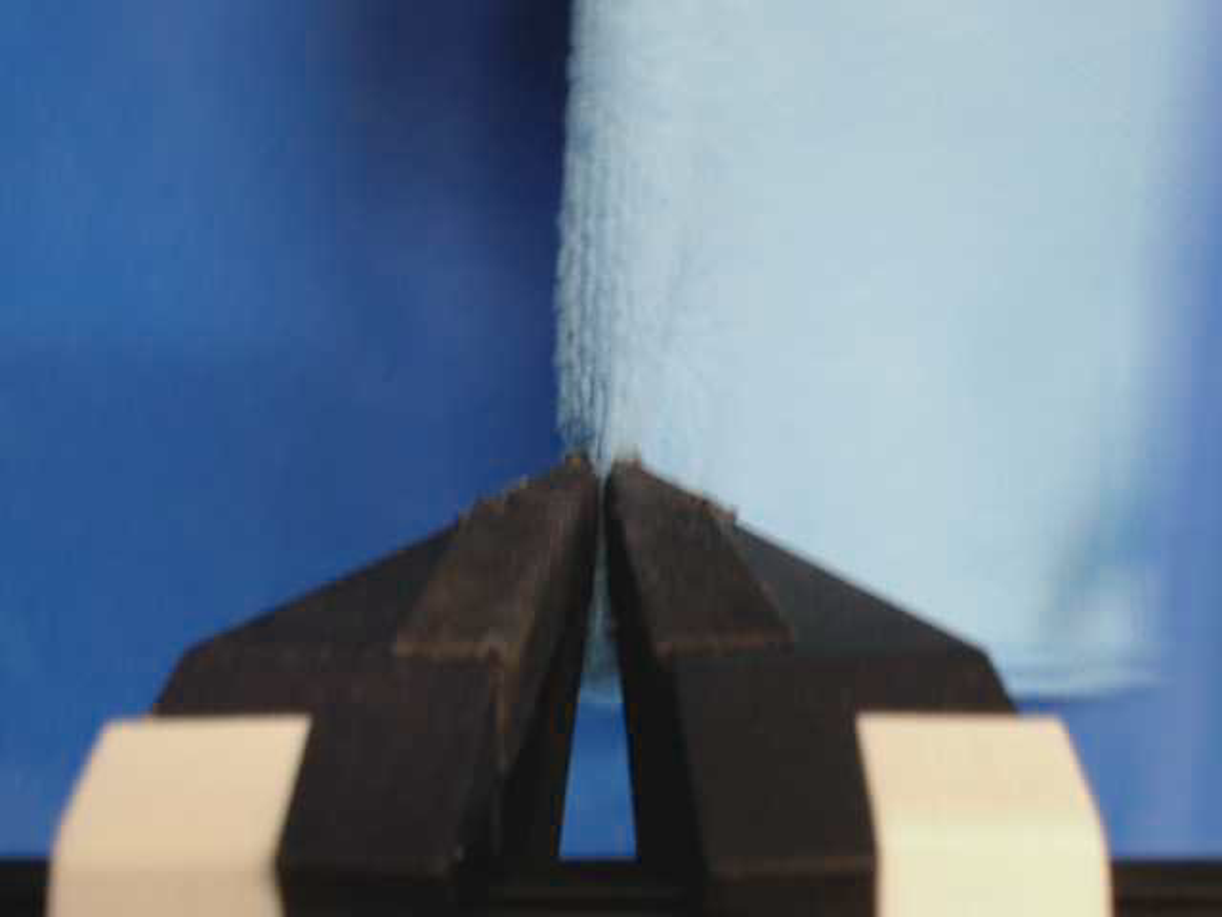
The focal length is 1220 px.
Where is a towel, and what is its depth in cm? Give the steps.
Pixel: (867, 285)
Endpoints: (558, 317), (1175, 351)
Span in the image = sqrt((1175 - 558)^2 + (351 - 317)^2) = 618 px
Physical span ≈ 11.6 cm
Depth = focal length * physical span / span in the image = 1220 * 11.6 / 618 = 22.9 cm
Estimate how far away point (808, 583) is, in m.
0.110
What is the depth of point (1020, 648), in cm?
22.5
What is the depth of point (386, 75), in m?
0.232
